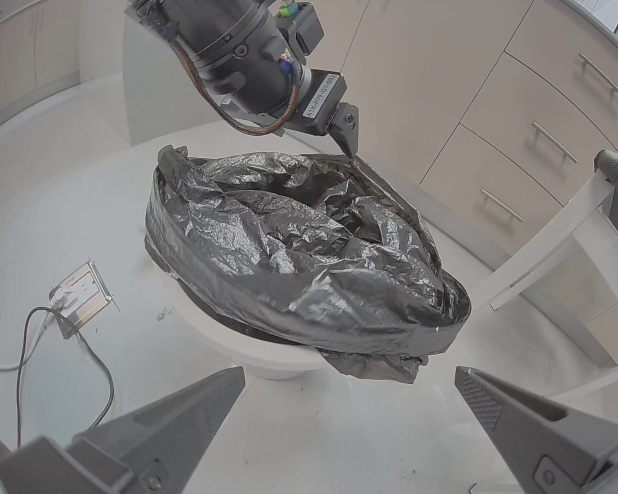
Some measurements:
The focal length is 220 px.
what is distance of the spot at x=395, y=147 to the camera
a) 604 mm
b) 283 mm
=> a
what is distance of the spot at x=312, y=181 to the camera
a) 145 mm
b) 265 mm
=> b
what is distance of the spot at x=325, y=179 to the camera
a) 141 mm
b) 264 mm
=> b
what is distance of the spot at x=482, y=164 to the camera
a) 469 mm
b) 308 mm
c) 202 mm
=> a
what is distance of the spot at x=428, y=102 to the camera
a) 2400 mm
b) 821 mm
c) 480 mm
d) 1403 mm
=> c
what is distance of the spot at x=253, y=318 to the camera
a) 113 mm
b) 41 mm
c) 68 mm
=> a
